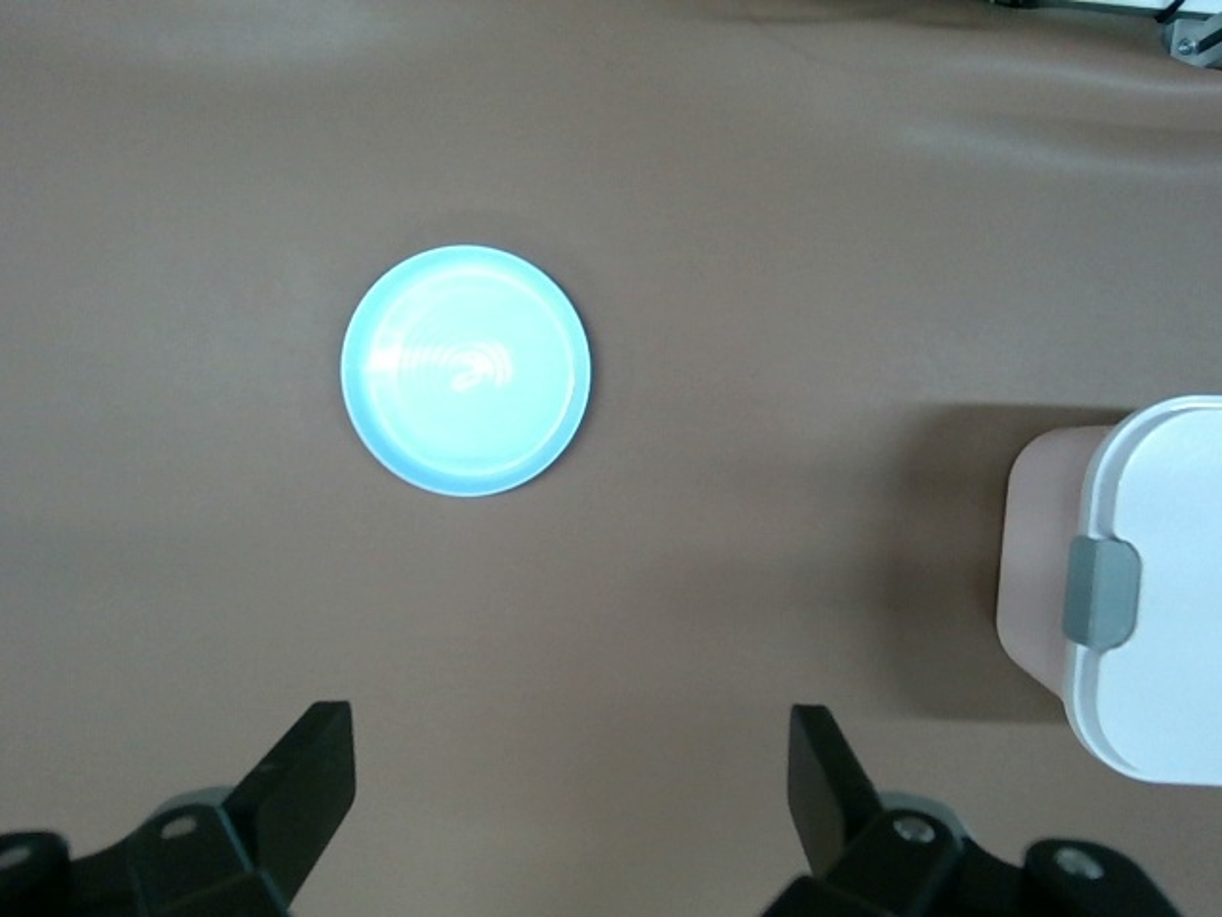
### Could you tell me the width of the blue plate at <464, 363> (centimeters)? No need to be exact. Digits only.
19

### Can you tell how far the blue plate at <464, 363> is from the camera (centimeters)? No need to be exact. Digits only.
56

